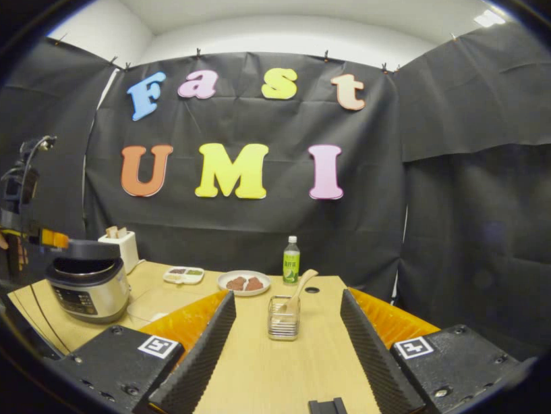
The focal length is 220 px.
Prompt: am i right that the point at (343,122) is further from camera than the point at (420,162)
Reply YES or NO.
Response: YES

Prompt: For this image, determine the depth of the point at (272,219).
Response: 1028mm

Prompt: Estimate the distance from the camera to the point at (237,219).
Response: 1031mm

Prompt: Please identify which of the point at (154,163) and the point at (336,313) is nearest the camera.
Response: the point at (336,313)

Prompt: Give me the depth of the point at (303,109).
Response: 1038mm

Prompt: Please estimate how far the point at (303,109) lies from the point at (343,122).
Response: 227mm

